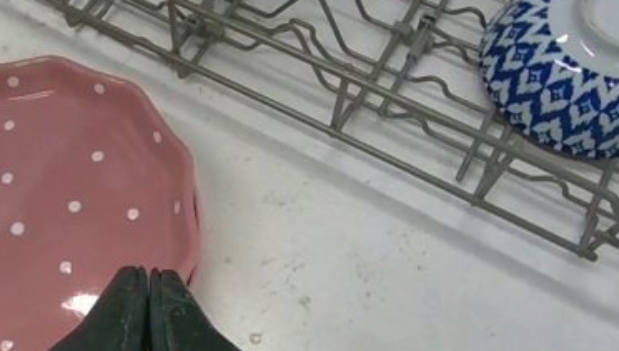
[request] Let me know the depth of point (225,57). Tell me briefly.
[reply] The depth is 46.2 centimeters.
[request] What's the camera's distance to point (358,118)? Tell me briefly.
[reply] Its depth is about 45.4 centimeters.
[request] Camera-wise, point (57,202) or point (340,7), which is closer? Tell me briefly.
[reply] Point (57,202).
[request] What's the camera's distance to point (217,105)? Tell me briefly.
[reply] The depth is 44.8 centimeters.
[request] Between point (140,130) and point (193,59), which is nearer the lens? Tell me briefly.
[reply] That would be point (140,130).
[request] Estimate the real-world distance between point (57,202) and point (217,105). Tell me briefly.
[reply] Roughly 12.9 centimeters.
